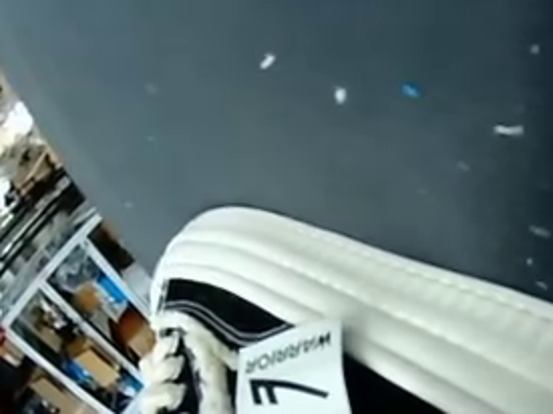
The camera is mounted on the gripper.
Input: Depth reading at the spot at pixel x=497, y=320? [centimeters] Round it.
Output: 9 centimeters
Input: Find the depth of the spot at pixel x=483, y=268. [centimeters] Round it.
Output: 9 centimeters
Input: Determine the distance from the spot at pixel x=230, y=284 to the spot at pixel x=497, y=320. [centimeters] Round it.
Output: 9 centimeters
